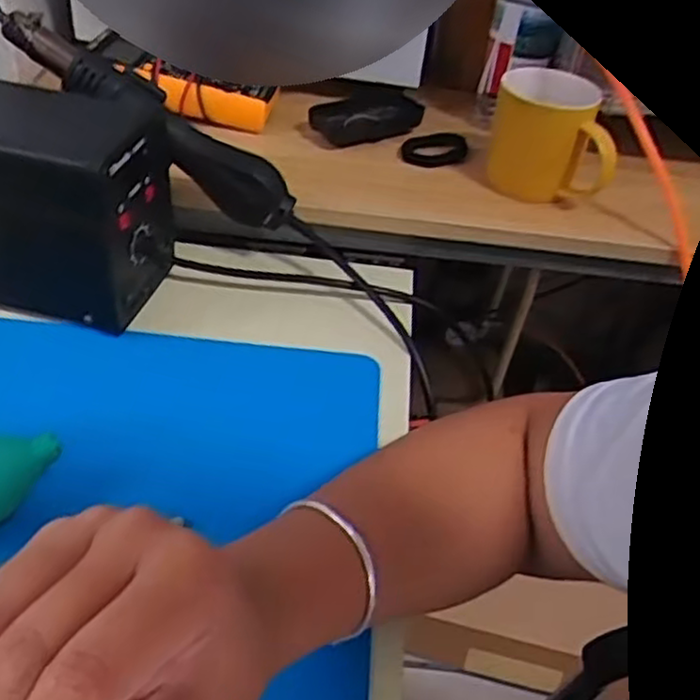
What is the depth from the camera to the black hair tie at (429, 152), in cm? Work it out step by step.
Edges: (399, 155), (468, 146)
True size across the view ≈ 6.6 cm
Size in pixels = sqrt((468 - 399)^2 + (155 - 146)^2) = 70 px
Focal length ≈ 740 px
Distance = focal length * true size / size in pixels = 740 * 6.6 / 70 = 69.8 cm
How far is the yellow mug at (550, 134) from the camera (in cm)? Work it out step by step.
Edges: (545, 67), (545, 203)
True size across the view ≈ 11.7 cm
Size in pixels = 203 - 67 = 136 px
Distance = focal length * true size / size in pixels = 740 * 11.7 / 136 = 63.7 cm
